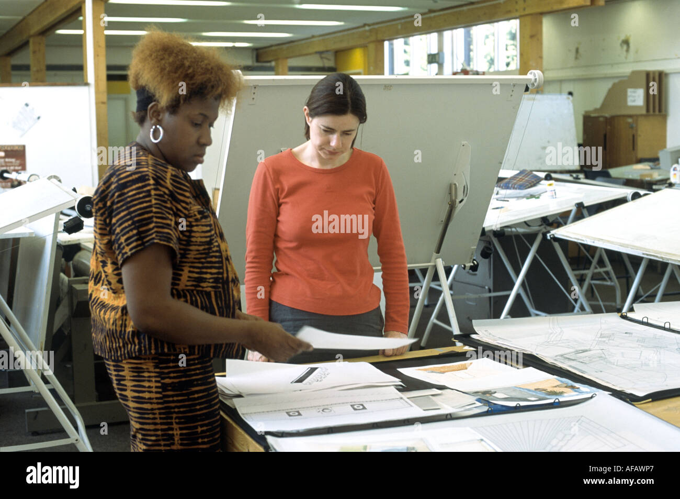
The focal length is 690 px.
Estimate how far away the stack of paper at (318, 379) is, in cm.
131.1
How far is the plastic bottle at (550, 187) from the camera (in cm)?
474.0
